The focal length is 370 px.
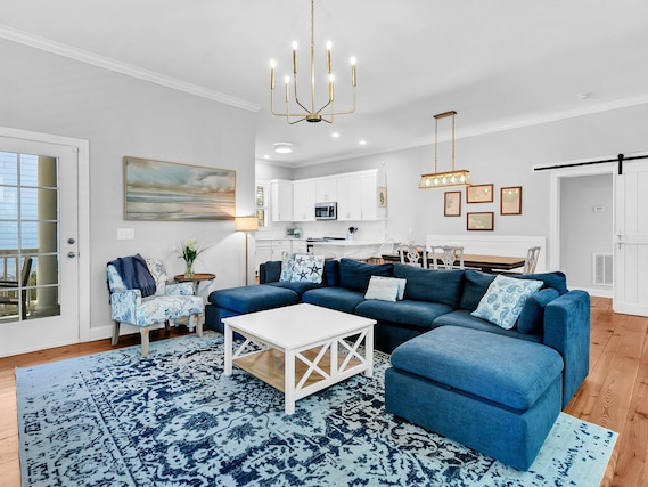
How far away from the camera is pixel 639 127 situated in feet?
15.7

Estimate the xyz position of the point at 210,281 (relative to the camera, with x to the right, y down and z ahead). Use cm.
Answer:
(-139, 46, 452)

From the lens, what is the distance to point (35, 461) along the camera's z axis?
1.87 m

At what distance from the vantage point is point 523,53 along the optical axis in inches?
141

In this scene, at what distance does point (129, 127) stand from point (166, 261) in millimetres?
1563

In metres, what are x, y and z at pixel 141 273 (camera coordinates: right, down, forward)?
(-1.94, 0.32, 3.95)

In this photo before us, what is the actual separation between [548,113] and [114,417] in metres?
6.25

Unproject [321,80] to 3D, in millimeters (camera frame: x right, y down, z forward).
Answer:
(-26, -1886, 4278)

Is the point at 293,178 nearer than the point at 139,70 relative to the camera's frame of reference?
No

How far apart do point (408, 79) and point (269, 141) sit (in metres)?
3.52

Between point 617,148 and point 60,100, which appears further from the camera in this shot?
point 617,148

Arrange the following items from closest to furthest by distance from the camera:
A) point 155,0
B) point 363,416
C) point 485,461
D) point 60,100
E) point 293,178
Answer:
point 485,461 < point 363,416 < point 155,0 < point 60,100 < point 293,178

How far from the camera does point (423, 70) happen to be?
3.99 metres

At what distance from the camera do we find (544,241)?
5.61 meters

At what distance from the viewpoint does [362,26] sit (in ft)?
10.3

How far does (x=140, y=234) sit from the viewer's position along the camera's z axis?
4.21 meters

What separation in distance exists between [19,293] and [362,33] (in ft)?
12.9

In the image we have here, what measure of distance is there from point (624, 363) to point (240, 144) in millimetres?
4869

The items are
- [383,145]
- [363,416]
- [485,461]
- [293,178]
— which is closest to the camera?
[485,461]

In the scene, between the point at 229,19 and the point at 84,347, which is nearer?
the point at 229,19

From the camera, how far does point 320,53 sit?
3.65 meters

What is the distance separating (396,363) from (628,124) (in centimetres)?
499

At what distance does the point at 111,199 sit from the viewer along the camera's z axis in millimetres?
3989
